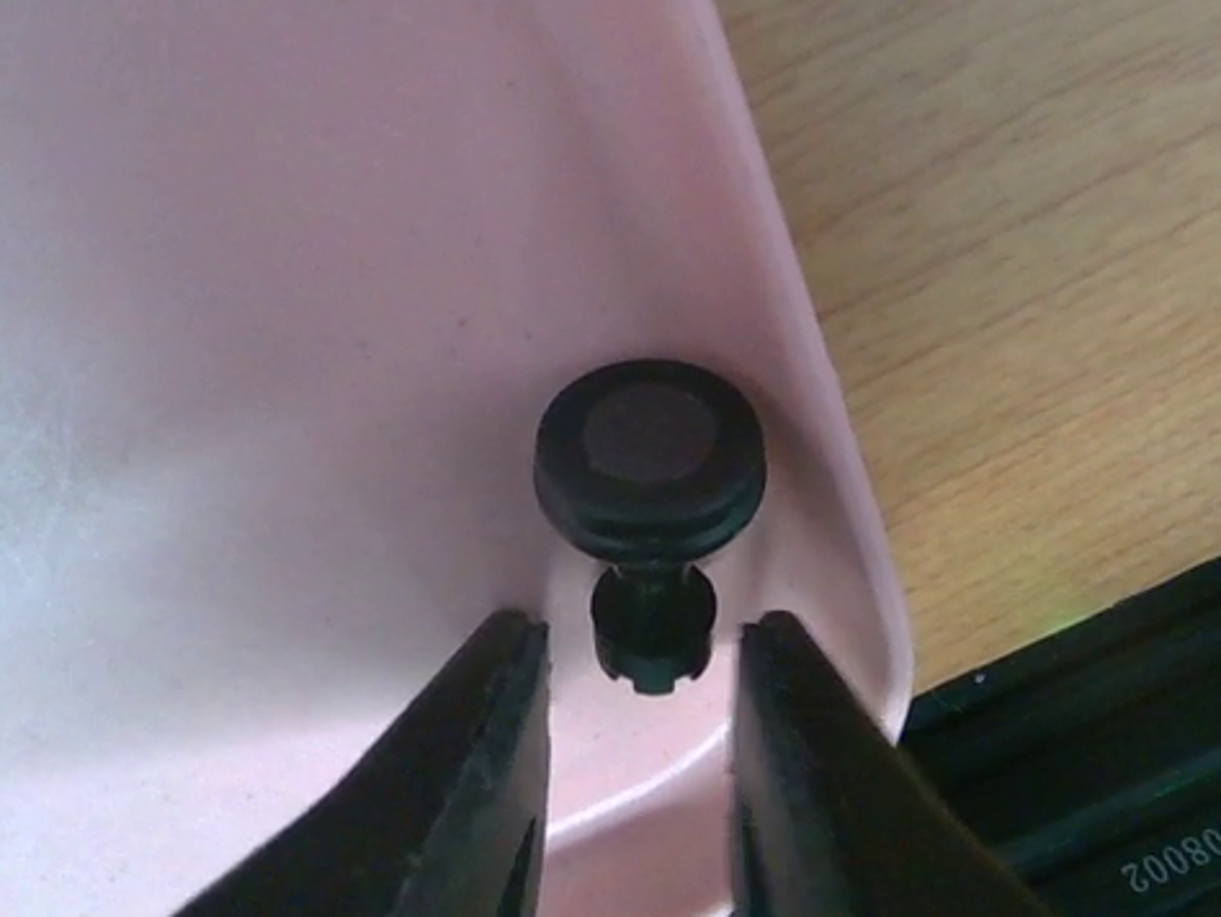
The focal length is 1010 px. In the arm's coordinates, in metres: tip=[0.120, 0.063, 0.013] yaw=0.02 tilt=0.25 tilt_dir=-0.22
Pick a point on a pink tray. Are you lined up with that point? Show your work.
Pink tray: at (282, 114)
Where the gripper would land: (651, 670)
Offset right in the image ≈ -0.025 m
Offset up in the image ≈ 0.056 m
Image right, in the arm's axes = (cos(yaw), sin(yaw)) = (cos(0.02), sin(0.02)) = (1.000, 0.020)
Image up, in the arm's axes = (-sin(yaw), cos(yaw)) = (-0.020, 1.000)
Move = offset right × image right + offset up × image up = -0.025 × (1.000, 0.020) + 0.056 × (-0.020, 1.000) = (-0.026, 0.056) m
Goal = tip + move = (0.120, 0.063) + (-0.026, 0.056) = (0.094, 0.119) m
Distance to move = √((-0.026)² + 0.056²) = 0.062 m
Lined up (within 0.02 m)? 0.062 ≥ 0.02, so no
